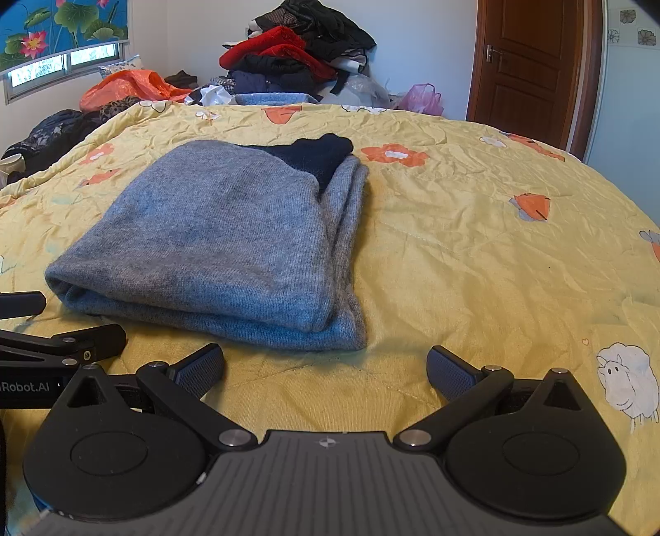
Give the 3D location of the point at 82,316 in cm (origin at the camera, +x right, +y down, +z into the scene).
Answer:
(-16.1, 2.7, 15.5)

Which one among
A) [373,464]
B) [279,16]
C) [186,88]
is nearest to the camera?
[373,464]

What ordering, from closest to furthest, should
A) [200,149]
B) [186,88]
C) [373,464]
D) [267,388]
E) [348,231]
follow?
[373,464] < [267,388] < [348,231] < [200,149] < [186,88]

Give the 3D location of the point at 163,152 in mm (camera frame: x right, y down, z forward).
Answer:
(-255, -193, 406)

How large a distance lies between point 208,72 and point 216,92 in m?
1.96

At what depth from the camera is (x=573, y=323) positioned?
0.494 ft

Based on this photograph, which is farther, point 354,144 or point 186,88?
point 186,88

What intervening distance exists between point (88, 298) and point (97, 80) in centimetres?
236.7

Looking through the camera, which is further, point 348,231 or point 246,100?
point 246,100

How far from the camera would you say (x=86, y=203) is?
11.03 inches

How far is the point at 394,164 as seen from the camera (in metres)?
0.35

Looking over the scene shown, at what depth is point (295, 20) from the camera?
4.412 ft

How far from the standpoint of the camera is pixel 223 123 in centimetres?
52.2

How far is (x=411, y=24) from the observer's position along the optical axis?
5.171ft

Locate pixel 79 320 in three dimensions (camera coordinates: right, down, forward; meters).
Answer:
(-0.162, 0.029, 0.152)

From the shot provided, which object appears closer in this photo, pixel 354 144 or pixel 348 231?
pixel 348 231

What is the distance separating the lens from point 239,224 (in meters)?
0.20

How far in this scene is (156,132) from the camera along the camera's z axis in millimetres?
502

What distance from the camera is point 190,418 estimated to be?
60 mm

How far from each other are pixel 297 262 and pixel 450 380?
0.09m

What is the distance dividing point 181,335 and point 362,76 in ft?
6.49

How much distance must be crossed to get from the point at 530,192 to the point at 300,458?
39.5 centimetres

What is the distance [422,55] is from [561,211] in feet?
6.97
